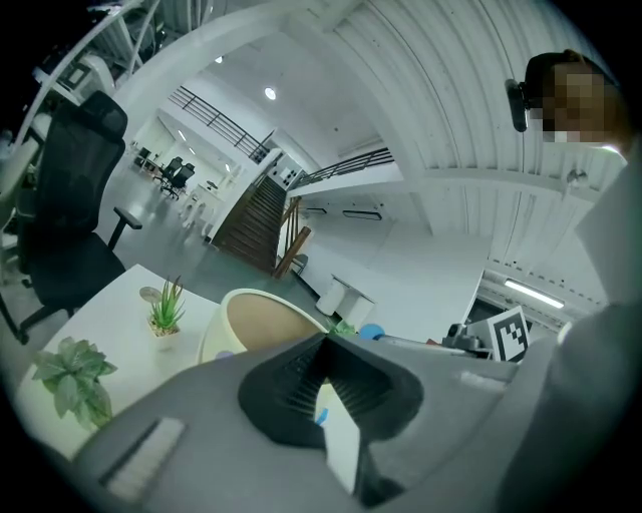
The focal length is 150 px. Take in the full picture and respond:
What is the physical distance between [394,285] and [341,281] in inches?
37.13

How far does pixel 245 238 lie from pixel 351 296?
2.38 m

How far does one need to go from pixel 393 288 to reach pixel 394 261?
525 mm

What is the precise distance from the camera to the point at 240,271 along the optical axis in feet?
7.13

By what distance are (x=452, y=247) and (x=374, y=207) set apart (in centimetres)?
175.5

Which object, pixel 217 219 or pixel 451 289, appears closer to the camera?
pixel 451 289

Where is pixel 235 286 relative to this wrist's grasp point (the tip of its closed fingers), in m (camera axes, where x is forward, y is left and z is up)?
(1.582, 1.080, -0.282)

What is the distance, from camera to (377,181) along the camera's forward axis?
2.12 metres

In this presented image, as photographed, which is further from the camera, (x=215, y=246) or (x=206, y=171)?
(x=206, y=171)

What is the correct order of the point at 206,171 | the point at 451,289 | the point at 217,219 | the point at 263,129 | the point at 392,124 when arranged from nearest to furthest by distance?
the point at 392,124
the point at 451,289
the point at 217,219
the point at 206,171
the point at 263,129

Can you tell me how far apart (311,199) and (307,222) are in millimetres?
940

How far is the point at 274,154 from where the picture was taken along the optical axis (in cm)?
241.4

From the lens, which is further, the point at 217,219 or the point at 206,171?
the point at 206,171

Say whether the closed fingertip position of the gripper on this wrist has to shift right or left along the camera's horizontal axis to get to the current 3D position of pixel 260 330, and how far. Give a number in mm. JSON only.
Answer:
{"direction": "left", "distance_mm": 115}

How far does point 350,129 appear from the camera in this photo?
3.56m

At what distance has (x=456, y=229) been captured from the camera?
205.9 cm

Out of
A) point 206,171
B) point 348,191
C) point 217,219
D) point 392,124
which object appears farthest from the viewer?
point 206,171

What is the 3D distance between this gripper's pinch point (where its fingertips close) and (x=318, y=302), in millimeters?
2812

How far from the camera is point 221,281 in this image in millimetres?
1558

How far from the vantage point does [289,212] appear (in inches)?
165.06

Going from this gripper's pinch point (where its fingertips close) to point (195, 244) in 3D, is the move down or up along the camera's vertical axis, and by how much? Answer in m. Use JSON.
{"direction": "up", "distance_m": 0.254}

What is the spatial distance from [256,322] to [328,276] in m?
3.33

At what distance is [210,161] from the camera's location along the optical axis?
3521 mm

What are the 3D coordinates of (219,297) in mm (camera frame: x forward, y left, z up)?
(1291, 1013, -376)

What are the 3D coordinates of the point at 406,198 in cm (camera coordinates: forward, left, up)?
(232.9, -145.2, 104.0)

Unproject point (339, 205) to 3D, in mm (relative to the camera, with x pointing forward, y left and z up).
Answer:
(3893, -446, 1413)

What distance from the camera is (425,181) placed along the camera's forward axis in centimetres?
153.3
